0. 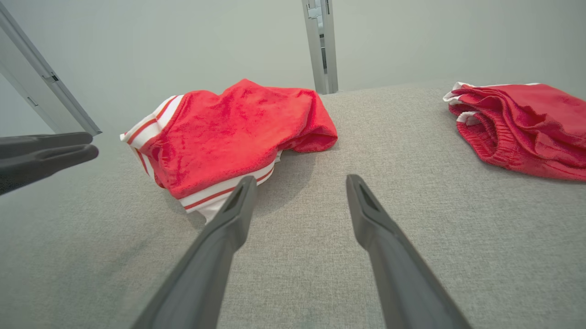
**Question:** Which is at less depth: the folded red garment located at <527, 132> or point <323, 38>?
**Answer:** folded red garment located at <527, 132>

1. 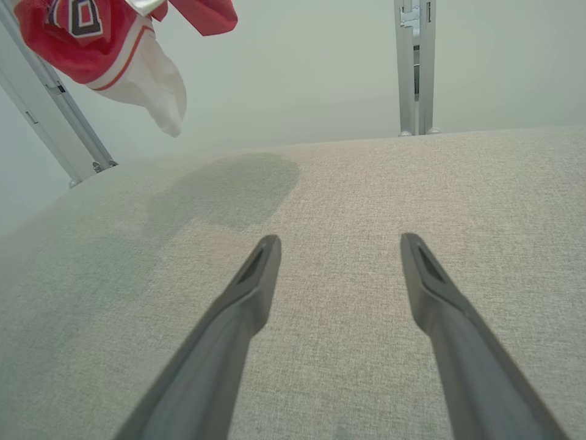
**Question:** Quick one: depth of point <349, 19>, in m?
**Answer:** 0.620

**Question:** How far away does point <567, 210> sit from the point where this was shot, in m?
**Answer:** 0.234

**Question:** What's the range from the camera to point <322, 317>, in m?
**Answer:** 0.223

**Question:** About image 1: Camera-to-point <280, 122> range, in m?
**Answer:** 0.818

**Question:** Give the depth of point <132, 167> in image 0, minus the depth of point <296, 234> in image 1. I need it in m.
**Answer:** 0.071

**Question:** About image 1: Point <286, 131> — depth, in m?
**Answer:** 0.829

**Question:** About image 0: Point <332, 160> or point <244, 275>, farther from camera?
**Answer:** point <332, 160>

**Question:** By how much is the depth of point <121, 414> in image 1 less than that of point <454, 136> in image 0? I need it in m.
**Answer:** 0.055

